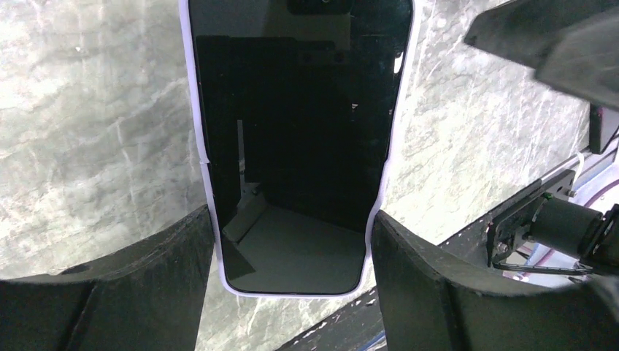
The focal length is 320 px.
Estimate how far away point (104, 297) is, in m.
0.065
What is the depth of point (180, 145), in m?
0.155
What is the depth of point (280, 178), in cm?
12.9
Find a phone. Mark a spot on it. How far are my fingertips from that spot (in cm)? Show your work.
Where the fingertips would meet: at (295, 214), depth ≈ 14.9 cm
Phone: at (297, 69), depth ≈ 10.8 cm
Ahead = object depth − fingertip depth = 10.8 − 14.9 = -4.1 cm
Right of the fingertips ≈ 0.2 cm
Down from the fingertips ≈ -5.4 cm
Straight-line distance = √(ahead² + right² + down²) = √((-4.1)² + 0.2² + (-5.4)²) = 6.8 cm
